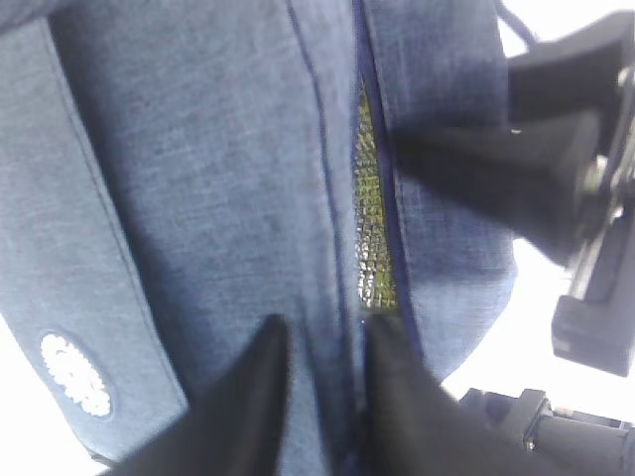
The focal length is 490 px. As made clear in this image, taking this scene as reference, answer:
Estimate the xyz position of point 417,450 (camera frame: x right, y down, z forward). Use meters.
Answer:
(0.014, 0.031, 0.067)

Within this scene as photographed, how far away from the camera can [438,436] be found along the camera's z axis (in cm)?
6.9

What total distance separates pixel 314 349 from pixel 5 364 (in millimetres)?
164

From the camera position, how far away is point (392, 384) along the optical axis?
85 millimetres

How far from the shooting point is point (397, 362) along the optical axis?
91 millimetres

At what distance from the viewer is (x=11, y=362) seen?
0.20 metres

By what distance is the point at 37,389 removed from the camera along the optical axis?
0.681 ft

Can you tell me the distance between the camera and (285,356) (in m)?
0.10

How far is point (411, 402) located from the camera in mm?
79

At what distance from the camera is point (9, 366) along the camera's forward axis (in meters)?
0.20

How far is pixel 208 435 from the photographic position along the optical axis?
69 mm

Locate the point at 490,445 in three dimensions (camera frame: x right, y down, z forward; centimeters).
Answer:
(2.3, 3.0, 6.7)

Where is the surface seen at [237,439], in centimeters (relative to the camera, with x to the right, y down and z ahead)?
(-1.1, 3.1, 7.0)
